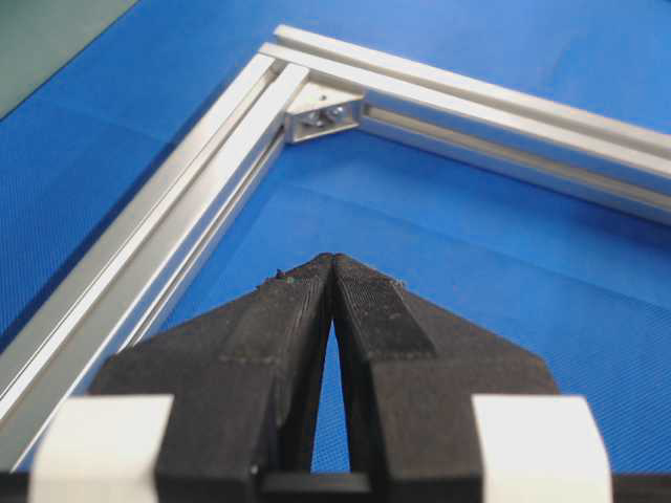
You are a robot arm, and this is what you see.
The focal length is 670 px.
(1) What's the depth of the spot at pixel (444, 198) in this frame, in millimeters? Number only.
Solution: 311
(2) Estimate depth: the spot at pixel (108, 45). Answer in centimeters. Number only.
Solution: 38.1
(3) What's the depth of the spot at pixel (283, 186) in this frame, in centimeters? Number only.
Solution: 31.2
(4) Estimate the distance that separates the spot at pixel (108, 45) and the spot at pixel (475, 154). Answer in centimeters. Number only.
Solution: 21.7
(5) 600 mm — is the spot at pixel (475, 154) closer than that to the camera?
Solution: Yes
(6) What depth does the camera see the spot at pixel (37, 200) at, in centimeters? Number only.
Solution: 29.9
